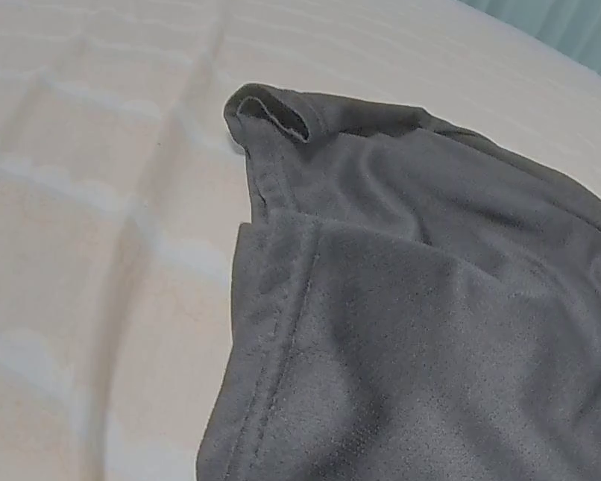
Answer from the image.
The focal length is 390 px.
Prompt: For this image, is the spot at pixel (495, 442) less than 8.7 in away from the camera? Return JSON.
Response: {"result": true}

Prompt: For this image, is the spot at pixel (172, 83) less than 5 in away from the camera? Return JSON.
Response: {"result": false}

Prompt: For this image, is the spot at pixel (318, 373) less than 2 in away from the camera? Return JSON.
Response: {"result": false}

Prompt: For this image, is the spot at pixel (69, 305) less than 3 in away from the camera? Return JSON.
Response: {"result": false}

Prompt: For this image, is the spot at pixel (422, 420) less than 3 in away from the camera? Return JSON.
Response: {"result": false}

